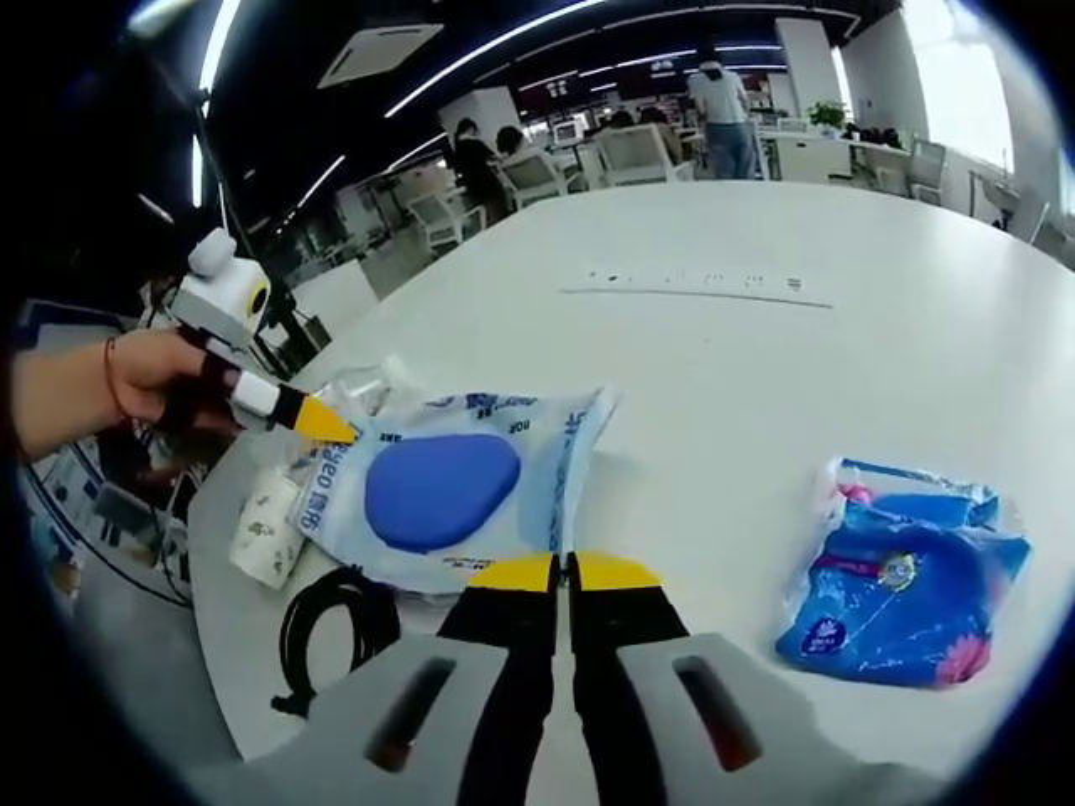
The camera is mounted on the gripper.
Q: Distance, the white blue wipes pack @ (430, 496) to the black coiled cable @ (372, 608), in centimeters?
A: 7.9 centimetres.
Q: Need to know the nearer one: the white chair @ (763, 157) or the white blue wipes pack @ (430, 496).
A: The white blue wipes pack.
